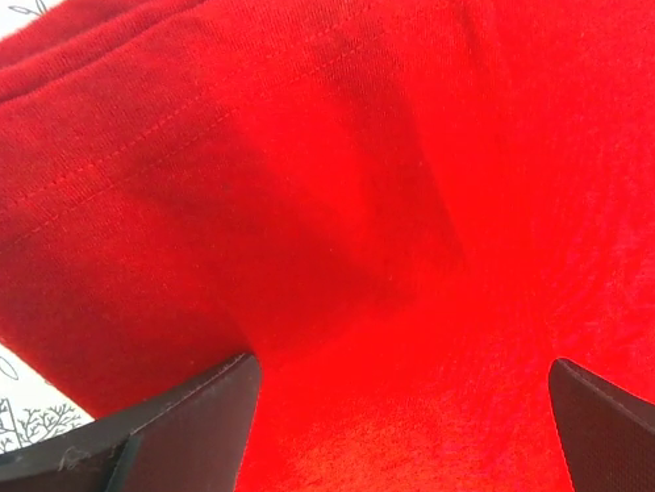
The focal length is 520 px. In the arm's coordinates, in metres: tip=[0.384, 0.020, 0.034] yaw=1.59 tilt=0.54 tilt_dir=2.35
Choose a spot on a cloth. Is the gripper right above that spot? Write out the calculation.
Cloth: pixel (412, 195)
Spot straight below the gripper: (377, 338)
Gap right in the image ≈ 0.011 m
Gap up in the image ≈ 0.045 m
Image right, in the arm's axes = (cos(yaw), sin(yaw)) = (cos(1.59), sin(1.59)) = (-0.019, 1.000)
Image up, in the arm's axes = (-sin(yaw), cos(yaw)) = (-1.000, -0.019)
Move = gap right × image right + gap up × image up = 0.011 × (-0.019, 1.000) + 0.045 × (-1.000, -0.019) = (-0.045, 0.010) m
Goal = tip + move = (0.384, 0.020) + (-0.045, 0.010) = (0.339, 0.030) m
Distance to move = √((-0.045)² + 0.010²) = 0.046 m
Lined up (within 0.02 m)? 0.046 ≥ 0.02, so no
